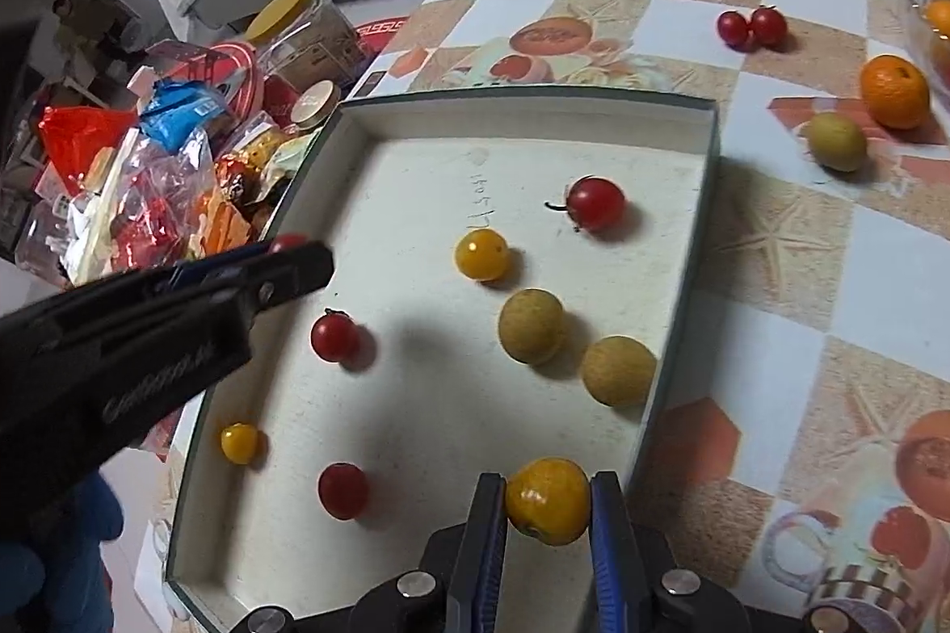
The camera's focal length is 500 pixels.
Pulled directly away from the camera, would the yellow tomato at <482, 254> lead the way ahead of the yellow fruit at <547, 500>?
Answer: yes
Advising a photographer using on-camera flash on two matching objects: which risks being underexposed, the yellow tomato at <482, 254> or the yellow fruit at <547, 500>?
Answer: the yellow tomato
